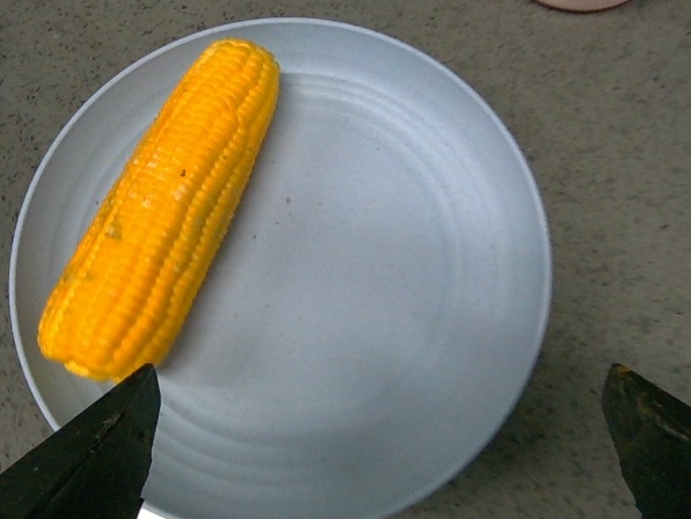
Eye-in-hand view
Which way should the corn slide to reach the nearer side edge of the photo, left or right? left
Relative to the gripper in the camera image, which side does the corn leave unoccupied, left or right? right
